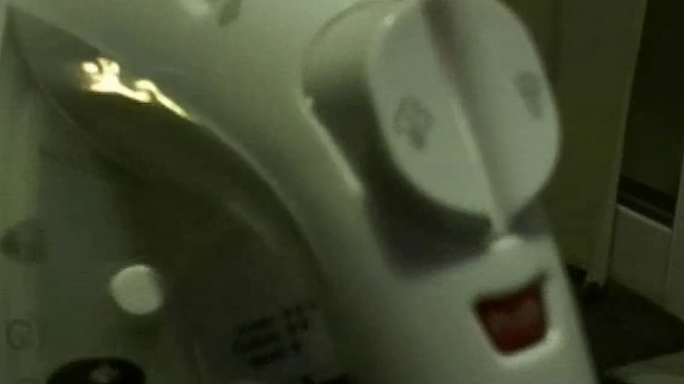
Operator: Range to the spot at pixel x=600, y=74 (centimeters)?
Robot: 176.2
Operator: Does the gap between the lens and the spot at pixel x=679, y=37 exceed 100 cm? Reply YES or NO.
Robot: YES
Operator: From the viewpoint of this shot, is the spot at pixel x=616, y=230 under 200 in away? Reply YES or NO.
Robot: YES
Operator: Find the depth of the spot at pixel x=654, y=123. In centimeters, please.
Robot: 176.7
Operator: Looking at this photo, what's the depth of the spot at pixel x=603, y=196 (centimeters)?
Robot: 183.0
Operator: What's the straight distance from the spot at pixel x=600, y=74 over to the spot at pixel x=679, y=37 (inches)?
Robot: 6.1
